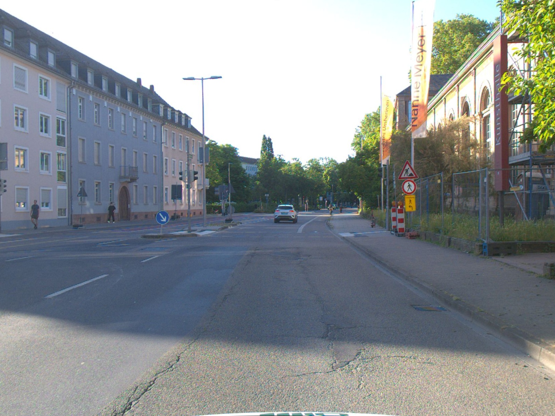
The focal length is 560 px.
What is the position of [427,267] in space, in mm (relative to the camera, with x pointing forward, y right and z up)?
(12599, 3361, -1275)

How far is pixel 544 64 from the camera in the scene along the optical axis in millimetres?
7892

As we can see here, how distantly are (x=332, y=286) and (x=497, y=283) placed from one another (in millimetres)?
2947

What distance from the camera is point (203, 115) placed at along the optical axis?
33.5 meters

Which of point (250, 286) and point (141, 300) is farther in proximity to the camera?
point (250, 286)

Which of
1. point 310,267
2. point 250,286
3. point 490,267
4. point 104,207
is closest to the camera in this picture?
point 250,286

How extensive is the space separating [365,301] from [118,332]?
13.5 feet

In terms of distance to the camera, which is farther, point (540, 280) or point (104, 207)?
point (104, 207)

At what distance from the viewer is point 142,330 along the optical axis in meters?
6.78

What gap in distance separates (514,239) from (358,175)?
37.7m

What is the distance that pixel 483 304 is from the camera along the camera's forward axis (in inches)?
322

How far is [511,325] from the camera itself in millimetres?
6824

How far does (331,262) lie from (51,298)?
7.86 meters

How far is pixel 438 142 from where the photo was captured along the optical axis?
26147 mm

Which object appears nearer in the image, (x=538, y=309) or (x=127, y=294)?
(x=538, y=309)

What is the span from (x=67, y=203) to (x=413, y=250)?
35.5m

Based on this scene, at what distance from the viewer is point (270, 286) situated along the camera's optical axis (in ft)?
35.0

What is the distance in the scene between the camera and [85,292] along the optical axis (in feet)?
31.8

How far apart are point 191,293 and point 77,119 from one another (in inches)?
1617

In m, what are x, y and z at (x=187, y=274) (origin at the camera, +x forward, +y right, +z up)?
(12.21, -1.97, -1.39)

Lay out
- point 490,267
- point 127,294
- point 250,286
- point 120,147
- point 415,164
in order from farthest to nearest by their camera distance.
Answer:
point 120,147 > point 415,164 > point 490,267 > point 250,286 > point 127,294

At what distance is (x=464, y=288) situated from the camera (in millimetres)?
9634

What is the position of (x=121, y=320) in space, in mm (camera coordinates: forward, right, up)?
(7354, -2050, -1405)
